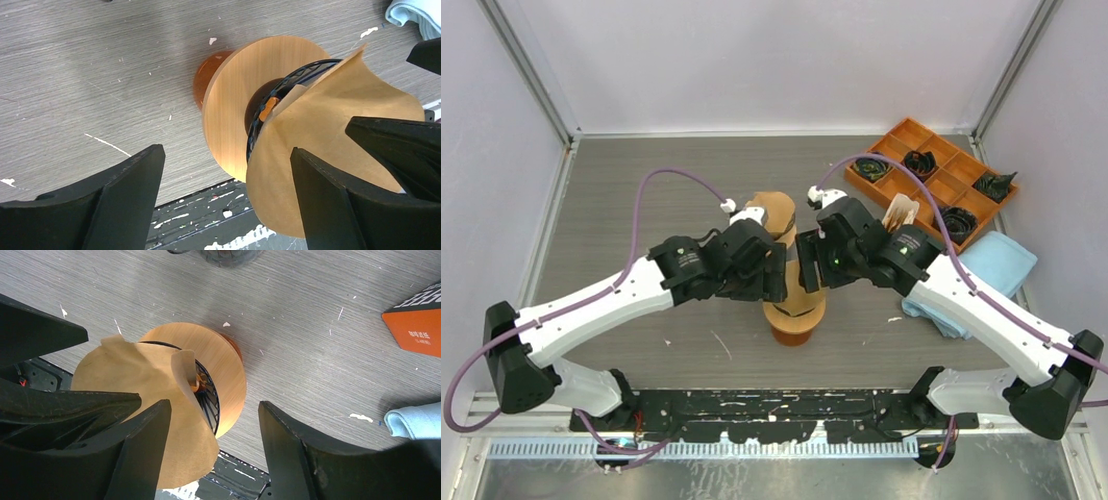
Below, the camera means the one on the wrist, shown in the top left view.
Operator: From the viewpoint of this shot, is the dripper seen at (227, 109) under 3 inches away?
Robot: No
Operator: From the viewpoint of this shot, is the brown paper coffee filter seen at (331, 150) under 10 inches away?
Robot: Yes
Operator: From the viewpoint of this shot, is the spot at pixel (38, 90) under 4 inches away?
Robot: No
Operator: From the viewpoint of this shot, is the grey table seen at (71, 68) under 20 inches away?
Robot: Yes
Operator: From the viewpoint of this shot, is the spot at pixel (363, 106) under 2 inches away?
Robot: No
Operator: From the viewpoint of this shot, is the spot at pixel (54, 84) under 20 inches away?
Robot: Yes
